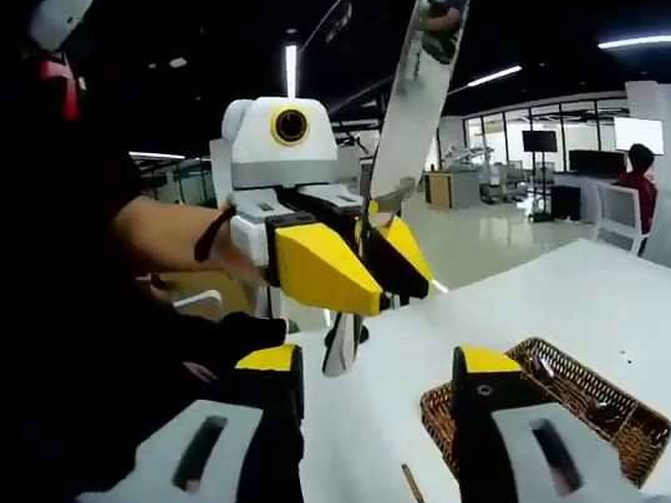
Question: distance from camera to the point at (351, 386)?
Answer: 0.443 meters.

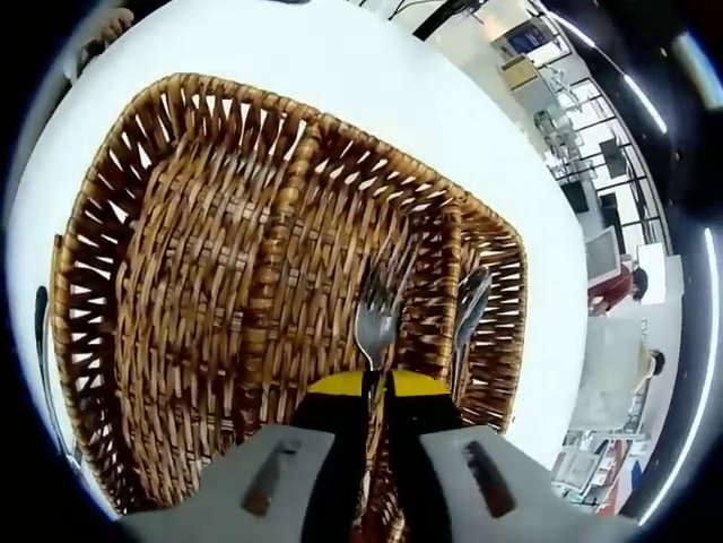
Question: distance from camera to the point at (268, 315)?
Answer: 0.071 meters.

